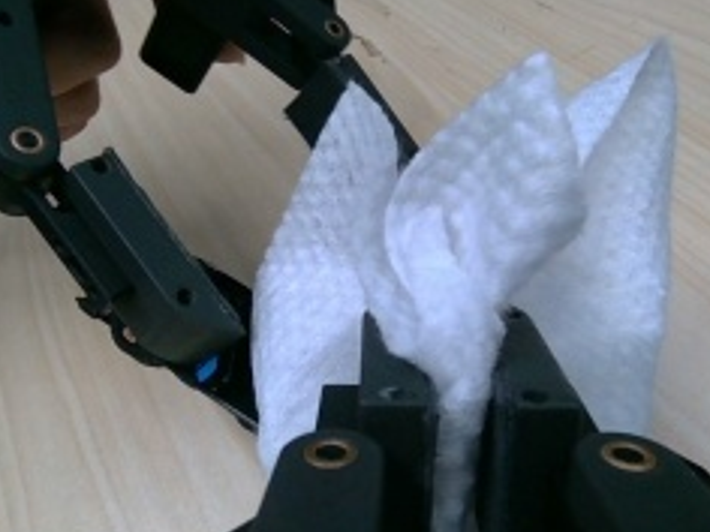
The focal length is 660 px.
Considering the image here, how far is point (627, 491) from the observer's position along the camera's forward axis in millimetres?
60

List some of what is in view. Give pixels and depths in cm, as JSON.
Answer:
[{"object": "bunched white wipe", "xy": [491, 196], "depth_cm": 9.3}]

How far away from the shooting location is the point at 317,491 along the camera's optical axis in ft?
0.20

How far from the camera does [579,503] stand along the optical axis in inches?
2.53

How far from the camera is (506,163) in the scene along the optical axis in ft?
0.31

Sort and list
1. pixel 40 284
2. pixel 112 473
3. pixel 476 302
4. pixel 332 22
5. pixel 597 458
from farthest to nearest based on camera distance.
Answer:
pixel 40 284 → pixel 112 473 → pixel 332 22 → pixel 476 302 → pixel 597 458

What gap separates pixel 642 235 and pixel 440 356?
0.06 m

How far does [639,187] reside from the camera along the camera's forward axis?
120mm

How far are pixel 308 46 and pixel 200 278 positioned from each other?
73 mm

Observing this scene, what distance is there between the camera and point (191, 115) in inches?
12.48

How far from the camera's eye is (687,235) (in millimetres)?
211

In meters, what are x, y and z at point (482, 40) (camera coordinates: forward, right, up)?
(0.310, 0.060, 0.105)

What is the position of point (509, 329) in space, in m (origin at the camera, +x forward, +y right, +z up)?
(0.093, 0.022, -0.009)

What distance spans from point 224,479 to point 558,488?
134 mm

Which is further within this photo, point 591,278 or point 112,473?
point 112,473

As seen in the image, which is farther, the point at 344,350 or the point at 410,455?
the point at 344,350

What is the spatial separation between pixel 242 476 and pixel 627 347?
0.384ft

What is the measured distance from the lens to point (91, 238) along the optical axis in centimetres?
11.7
